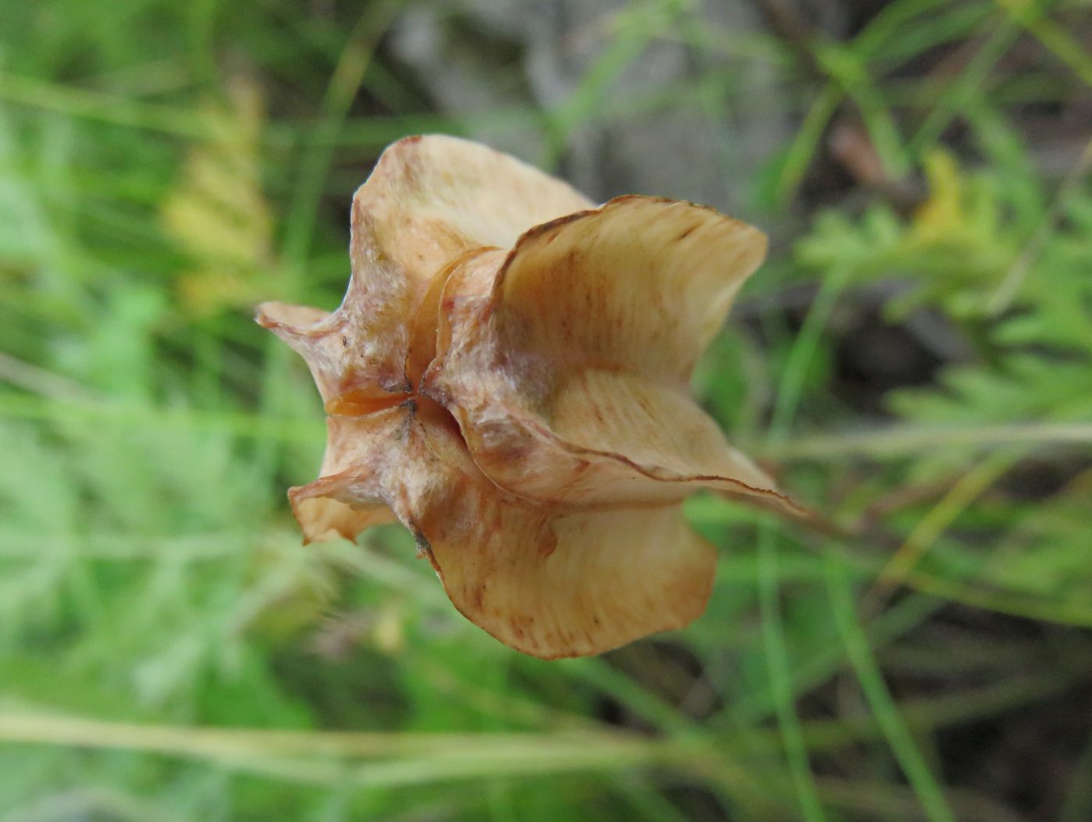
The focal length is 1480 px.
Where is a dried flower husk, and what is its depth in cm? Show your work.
Position in the image: (528, 393)
Endpoints: (428, 140), (624, 642)
Span in pixels = sqrt((624 - 428)^2 + (642 - 140)^2) = 539 px
Real span ≈ 2.1 cm
Distance from the camera = focal length * real span / span in pixels = 1480 * 2.1 / 539 = 5.8 cm
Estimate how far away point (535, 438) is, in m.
0.05
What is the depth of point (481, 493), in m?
0.06
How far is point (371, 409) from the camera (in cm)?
5.8
